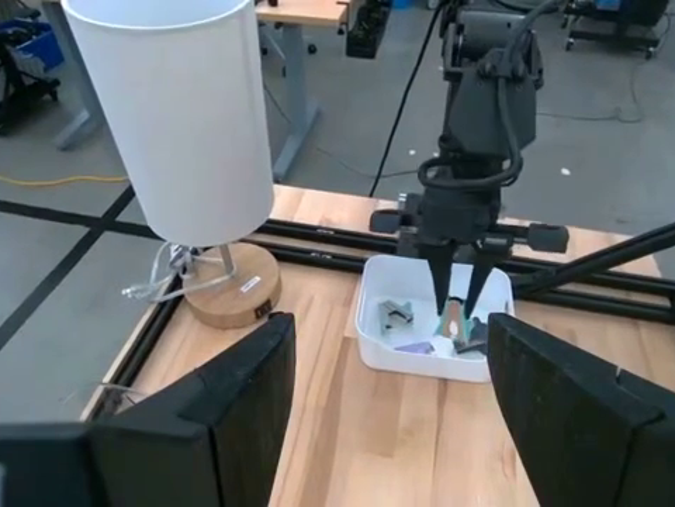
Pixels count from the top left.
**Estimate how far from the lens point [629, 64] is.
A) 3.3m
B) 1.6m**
A

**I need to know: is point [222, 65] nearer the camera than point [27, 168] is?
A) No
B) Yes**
B

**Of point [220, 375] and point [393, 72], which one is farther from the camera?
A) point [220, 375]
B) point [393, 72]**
B

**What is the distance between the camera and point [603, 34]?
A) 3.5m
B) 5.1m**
A

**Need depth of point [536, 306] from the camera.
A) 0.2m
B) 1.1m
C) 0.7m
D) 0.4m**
C

